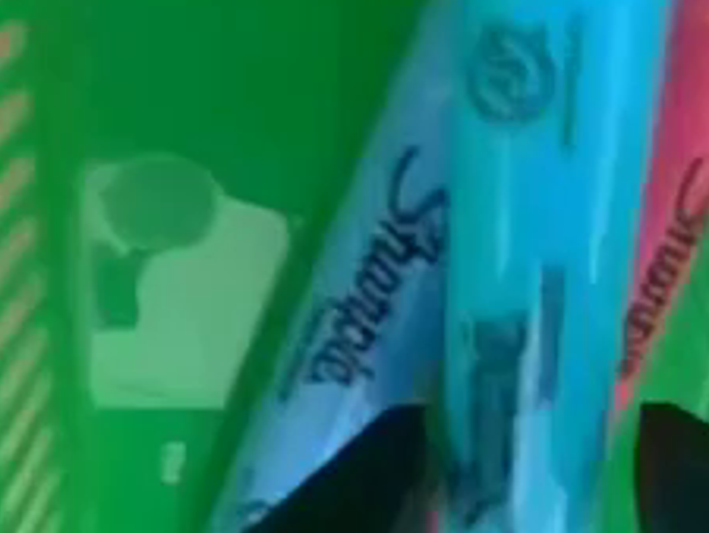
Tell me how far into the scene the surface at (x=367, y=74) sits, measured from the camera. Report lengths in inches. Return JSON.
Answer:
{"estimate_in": 4.6}
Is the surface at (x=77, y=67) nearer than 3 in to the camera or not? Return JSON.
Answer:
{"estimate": false}
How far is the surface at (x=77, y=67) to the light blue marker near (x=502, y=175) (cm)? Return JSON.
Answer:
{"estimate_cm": 5.5}
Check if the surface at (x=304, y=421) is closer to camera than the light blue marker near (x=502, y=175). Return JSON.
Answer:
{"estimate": false}
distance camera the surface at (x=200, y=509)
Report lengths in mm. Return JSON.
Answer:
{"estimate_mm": 143}
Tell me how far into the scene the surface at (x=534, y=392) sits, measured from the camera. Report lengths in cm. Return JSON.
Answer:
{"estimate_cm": 8.5}
